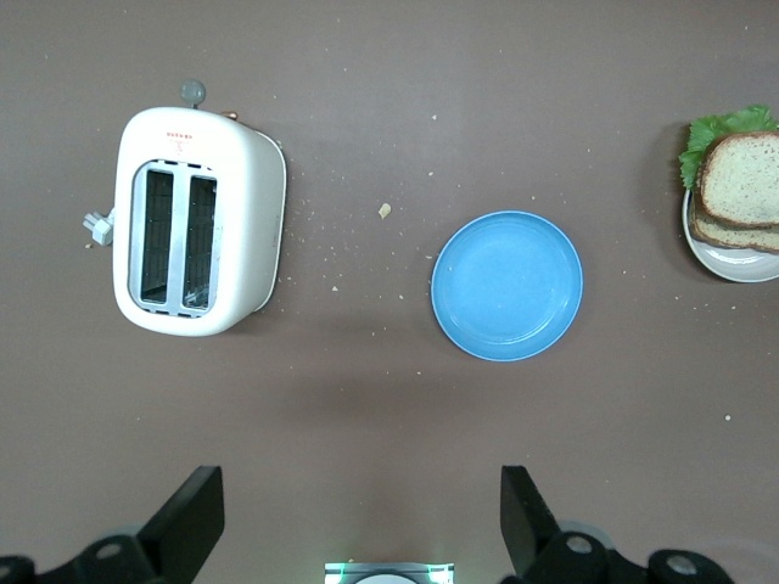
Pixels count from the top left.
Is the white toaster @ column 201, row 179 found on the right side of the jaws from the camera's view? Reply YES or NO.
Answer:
NO
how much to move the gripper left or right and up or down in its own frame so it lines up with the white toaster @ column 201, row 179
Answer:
left by 7.1 inches / up by 6.0 inches
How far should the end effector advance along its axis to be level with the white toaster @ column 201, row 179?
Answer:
12.4 inches
